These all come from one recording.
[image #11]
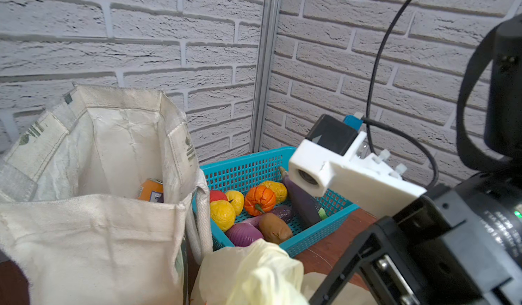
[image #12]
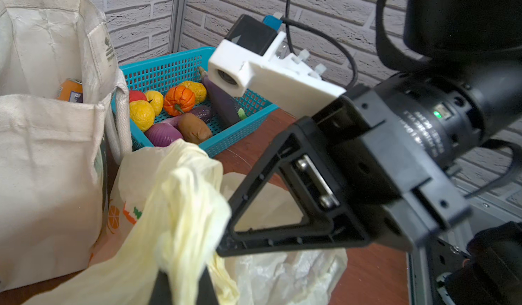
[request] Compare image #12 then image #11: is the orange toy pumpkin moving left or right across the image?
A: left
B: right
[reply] B
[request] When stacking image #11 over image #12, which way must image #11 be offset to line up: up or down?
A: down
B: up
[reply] B
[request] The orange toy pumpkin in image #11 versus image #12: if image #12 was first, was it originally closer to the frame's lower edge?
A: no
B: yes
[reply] A
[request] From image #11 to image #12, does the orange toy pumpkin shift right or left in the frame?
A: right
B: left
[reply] B
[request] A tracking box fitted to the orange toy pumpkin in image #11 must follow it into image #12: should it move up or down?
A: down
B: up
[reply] B
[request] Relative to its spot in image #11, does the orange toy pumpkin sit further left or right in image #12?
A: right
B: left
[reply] B
